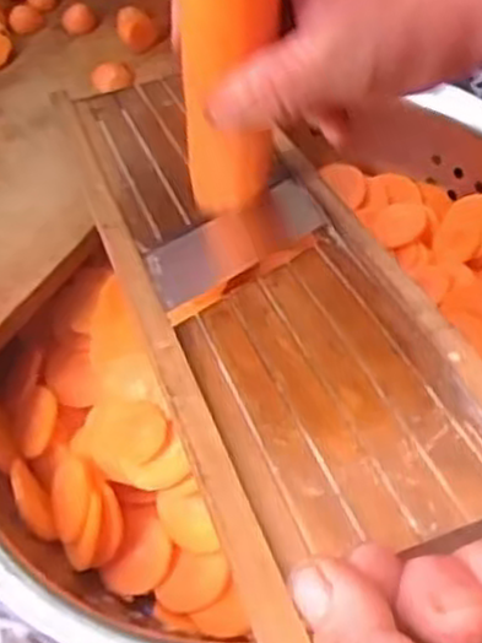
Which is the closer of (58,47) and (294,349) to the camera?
(294,349)

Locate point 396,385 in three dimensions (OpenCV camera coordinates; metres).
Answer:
(0.050, 0.021, 0.297)

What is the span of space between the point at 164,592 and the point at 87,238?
18.1 centimetres

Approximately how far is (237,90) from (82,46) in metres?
0.265

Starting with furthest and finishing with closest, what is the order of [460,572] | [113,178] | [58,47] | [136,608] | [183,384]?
1. [58,47]
2. [136,608]
3. [113,178]
4. [183,384]
5. [460,572]

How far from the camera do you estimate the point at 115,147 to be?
45.5 centimetres

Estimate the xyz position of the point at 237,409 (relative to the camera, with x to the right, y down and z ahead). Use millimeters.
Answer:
(-1, 28, 300)

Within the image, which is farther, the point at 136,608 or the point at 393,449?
the point at 136,608

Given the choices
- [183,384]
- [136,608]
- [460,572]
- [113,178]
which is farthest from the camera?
[136,608]

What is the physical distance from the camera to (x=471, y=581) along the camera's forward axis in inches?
8.82

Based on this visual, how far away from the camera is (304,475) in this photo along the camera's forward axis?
27.3 cm

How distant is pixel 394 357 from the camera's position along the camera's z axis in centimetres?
30.7

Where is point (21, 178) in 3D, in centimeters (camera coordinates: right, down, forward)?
(-11.9, -7.9, 51.5)

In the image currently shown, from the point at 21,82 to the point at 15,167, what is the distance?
6.0 cm

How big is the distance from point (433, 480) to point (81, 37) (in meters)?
0.398

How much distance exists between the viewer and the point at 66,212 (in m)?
0.505

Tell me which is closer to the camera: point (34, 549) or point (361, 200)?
point (34, 549)

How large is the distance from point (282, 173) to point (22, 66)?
22.4 cm

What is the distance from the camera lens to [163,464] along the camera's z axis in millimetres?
462

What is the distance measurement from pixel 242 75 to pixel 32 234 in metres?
0.212

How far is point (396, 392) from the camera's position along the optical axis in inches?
11.59

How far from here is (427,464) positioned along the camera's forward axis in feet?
0.881

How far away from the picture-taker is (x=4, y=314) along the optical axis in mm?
474
